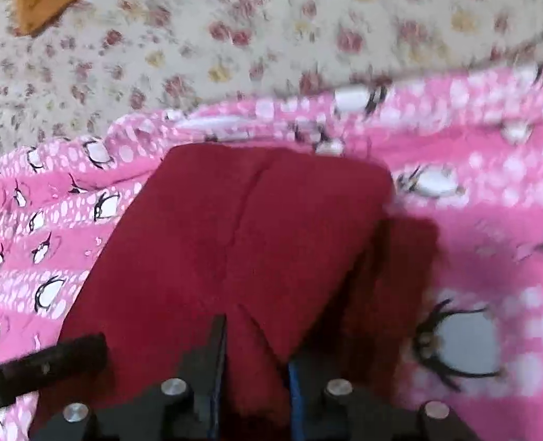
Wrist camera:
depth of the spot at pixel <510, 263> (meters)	0.16
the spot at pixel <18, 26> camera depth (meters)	0.36
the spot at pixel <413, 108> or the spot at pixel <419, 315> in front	spot at pixel <419, 315>
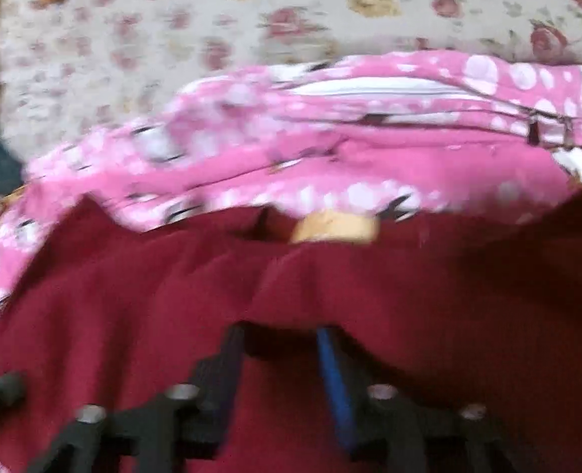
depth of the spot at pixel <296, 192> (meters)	0.19
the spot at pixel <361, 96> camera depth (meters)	0.15
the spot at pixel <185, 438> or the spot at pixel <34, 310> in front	spot at pixel <185, 438>
